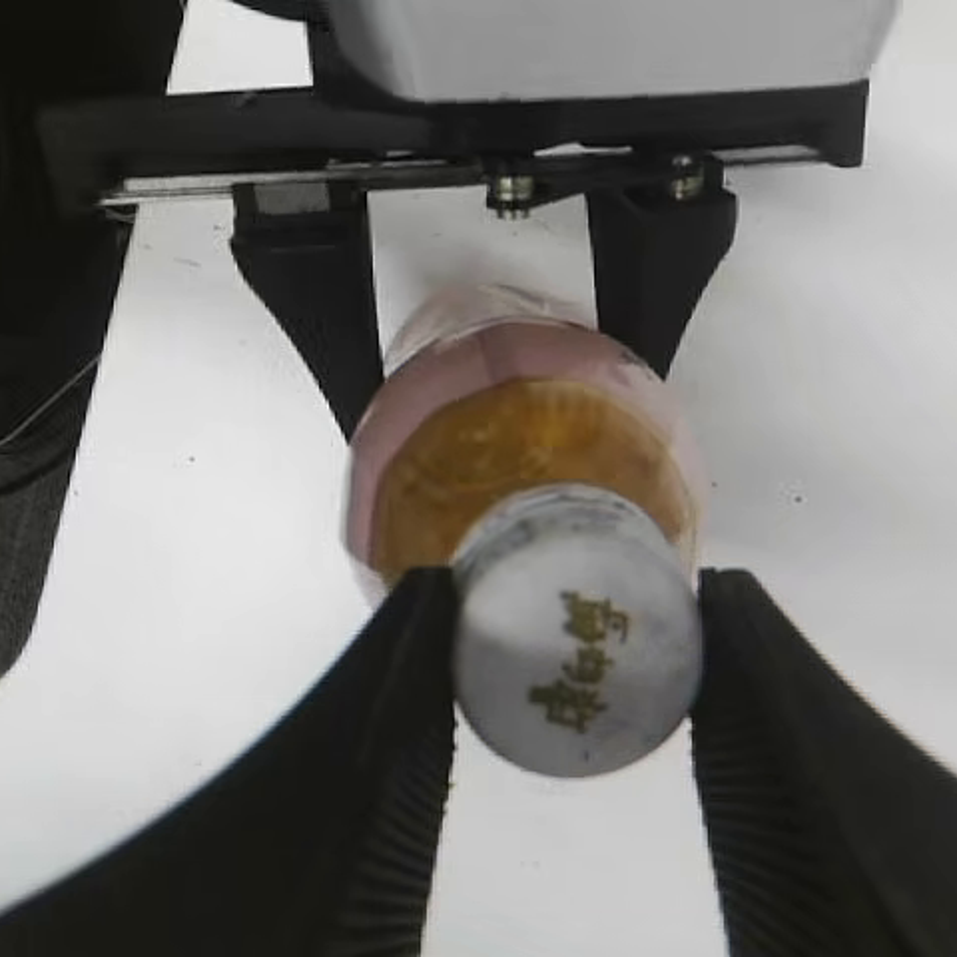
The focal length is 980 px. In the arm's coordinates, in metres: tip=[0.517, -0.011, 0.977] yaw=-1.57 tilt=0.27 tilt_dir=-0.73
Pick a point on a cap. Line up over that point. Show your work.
Cap: pixel (579, 664)
Going straight down, the gripper lands at: (580, 646)
Error right in the picture ≈ -0.003 m
Error up in the picture ≈ 0.005 m
Picture right, in the arm's axes = (cos(yaw), sin(yaw)) = (cos(-1.57), sin(-1.57)) = (0.001, -1.000)
Picture up, in the arm's axes = (-sin(yaw), cos(yaw)) = (1.000, 0.001)
Move = error right · picture right + error up · picture up = -0.003 · (0.001, -1.000) + 0.005 · (1.000, 0.001) = (0.005, 0.003) m
Target = tip + move = (0.517, -0.011) + (0.005, 0.003) = (0.522, -0.008) m
Length of the move = √(0.005² + 0.003²) = 0.006 m
Lined up before moving (within 0.02 m)? 0.006 < 0.02, so yes
